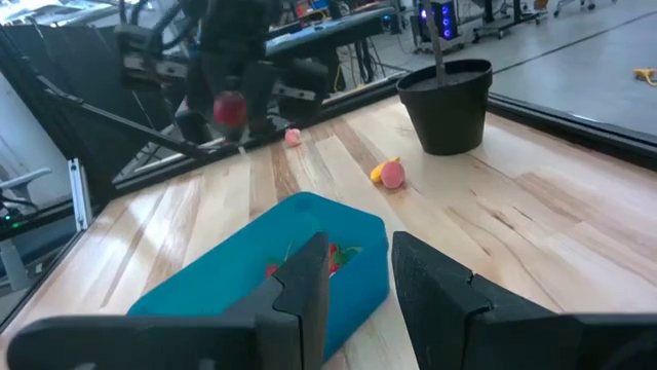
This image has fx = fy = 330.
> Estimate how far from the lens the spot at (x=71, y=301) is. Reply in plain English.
Roughly 16.4 in from the viewpoint.
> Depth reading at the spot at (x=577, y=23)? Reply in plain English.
About 147.6 in from the camera.
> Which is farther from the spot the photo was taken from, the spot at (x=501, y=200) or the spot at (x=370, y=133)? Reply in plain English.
I think the spot at (x=370, y=133).
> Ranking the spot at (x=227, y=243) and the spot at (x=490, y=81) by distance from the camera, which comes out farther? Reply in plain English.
The spot at (x=490, y=81) is farther.
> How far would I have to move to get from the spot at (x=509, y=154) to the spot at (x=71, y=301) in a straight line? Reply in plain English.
Approximately 22.9 in.
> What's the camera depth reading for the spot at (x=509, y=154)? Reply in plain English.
It's 16.1 in away.
